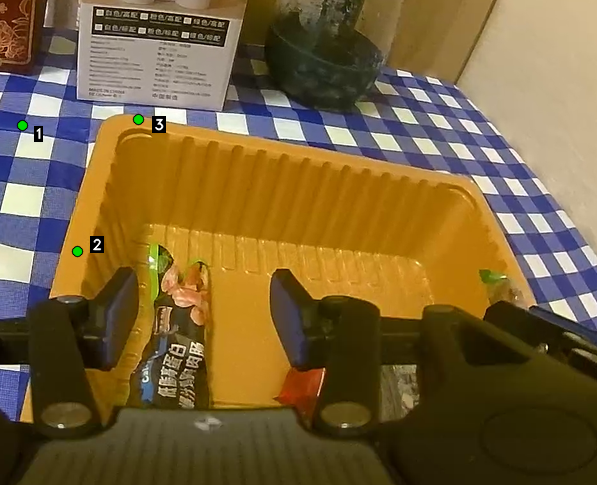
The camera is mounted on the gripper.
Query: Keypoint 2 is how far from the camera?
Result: 0.197 meters.
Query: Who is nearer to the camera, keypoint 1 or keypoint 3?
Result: Keypoint 3.
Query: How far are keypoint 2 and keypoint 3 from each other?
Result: 0.112 meters.
